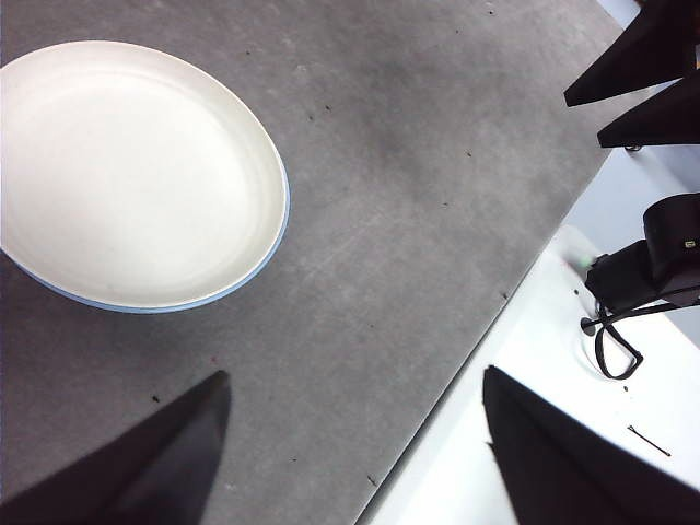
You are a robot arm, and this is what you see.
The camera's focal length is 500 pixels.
[request] In the image, to move the blue plate at x=165, y=307 to the white plate at x=126, y=176, is the direction down or up?
[reply] Up.
[request] What direction should the gripper shift laterally to get farther from the blue plate at x=165, y=307?
[reply] Right.
[request] Would the gripper's fingertips be past the blue plate at x=165, y=307 after a 90 mm push forward? True or false?
[reply] False.
[request] Is the end effector positioned to the right of the white plate at x=126, y=176? True or false?
[reply] True.
